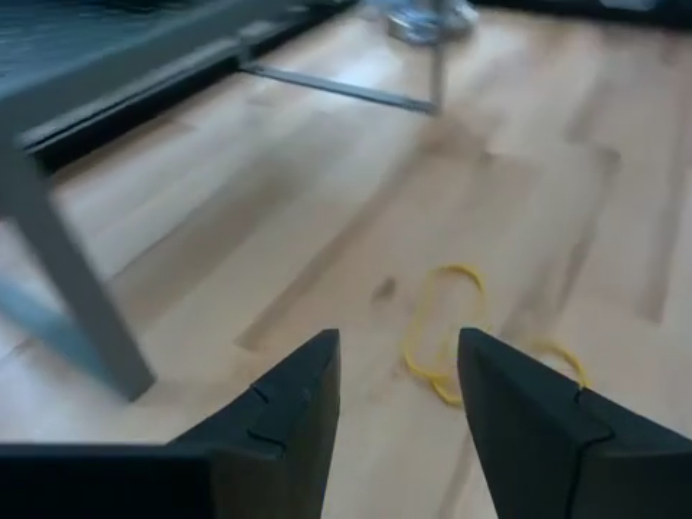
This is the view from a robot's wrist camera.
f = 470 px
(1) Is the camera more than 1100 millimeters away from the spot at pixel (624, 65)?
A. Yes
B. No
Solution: B
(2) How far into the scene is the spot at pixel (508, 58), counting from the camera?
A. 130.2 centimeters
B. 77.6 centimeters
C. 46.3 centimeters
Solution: C
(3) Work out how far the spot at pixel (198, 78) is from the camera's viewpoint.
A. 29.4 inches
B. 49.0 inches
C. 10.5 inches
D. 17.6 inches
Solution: D
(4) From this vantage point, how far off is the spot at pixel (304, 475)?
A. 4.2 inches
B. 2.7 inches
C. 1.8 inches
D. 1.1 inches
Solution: B
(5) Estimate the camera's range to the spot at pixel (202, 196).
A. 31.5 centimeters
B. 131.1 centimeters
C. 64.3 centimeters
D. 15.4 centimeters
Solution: A
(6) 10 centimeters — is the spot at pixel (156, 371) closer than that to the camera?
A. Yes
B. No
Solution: B
